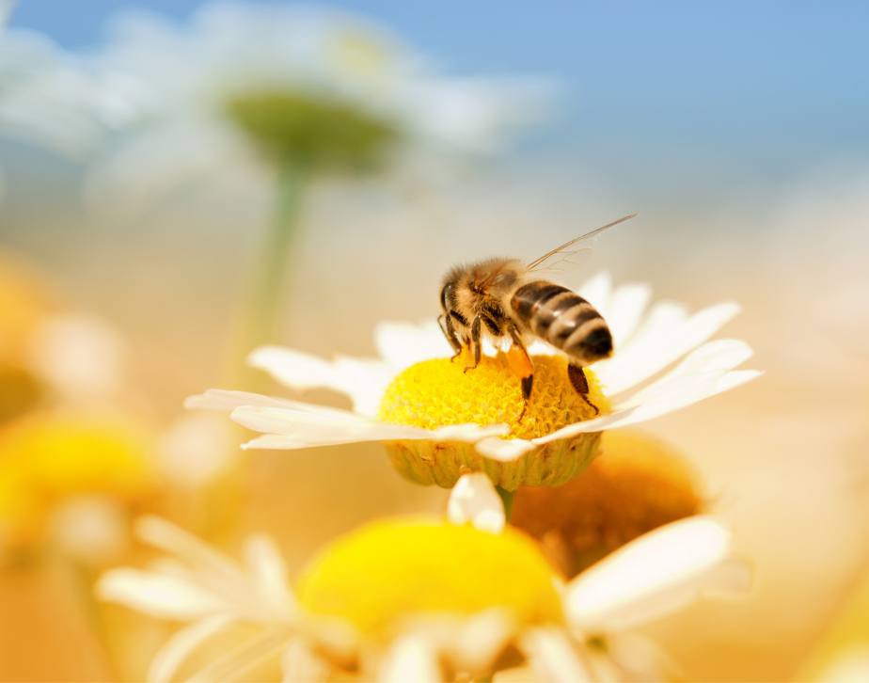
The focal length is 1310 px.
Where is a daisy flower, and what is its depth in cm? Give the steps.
Location: (491, 401)
Opposite edges: (190, 405), (754, 373)
Span in the image = √((754 − 190)² + (405 − 373)²) = 565 px
Actual span ≈ 4.1 cm
Distance = focal length × actual span ÷ span in the image = 1310 × 4.1 ÷ 565 = 9.5 cm
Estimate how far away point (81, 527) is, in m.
0.147
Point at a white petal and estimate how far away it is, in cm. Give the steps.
Location: (347, 429)
Opposite edges: (230, 416), (503, 433)
Span in the image = √((503 − 230)² + (433 − 416)²) = 274 px
Actual span ≈ 1.9 cm
Distance = focal length × actual span ÷ span in the image = 1310 × 1.9 ÷ 274 = 9.1 cm
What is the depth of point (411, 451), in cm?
9.3
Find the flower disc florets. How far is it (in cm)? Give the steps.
Location: (429, 576)
Opposite edges: (301, 579), (553, 576)
Span in the image = √((553 − 301)² + (579 − 576)²) = 252 px
Actual span ≈ 1.4 cm
Distance = focal length × actual span ÷ span in the image = 1310 × 1.4 ÷ 252 = 7.3 cm
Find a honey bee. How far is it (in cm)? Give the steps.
Location: (527, 311)
Opposite edges: (440, 294), (609, 332)
Span in the image = √((609 − 440)² + (332 − 294)²) = 173 px
Actual span ≈ 1.5 cm
Distance = focal length × actual span ÷ span in the image = 1310 × 1.5 ÷ 173 = 11.4 cm
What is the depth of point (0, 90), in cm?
13.0
